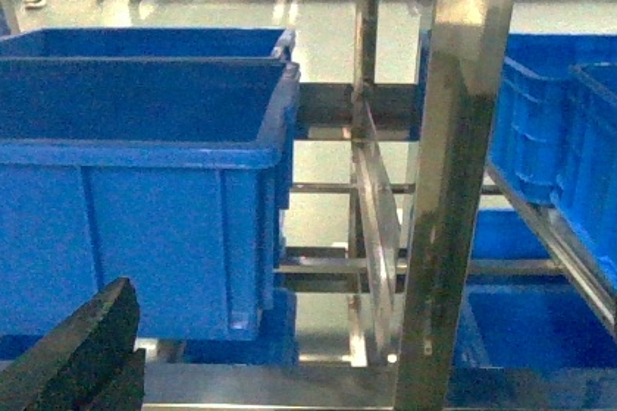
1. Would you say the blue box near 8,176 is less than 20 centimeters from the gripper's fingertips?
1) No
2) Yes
1
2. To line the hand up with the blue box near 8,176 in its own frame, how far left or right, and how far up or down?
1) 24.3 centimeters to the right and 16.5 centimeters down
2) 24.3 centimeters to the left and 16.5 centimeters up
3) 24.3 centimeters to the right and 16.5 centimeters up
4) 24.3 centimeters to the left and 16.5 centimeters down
4
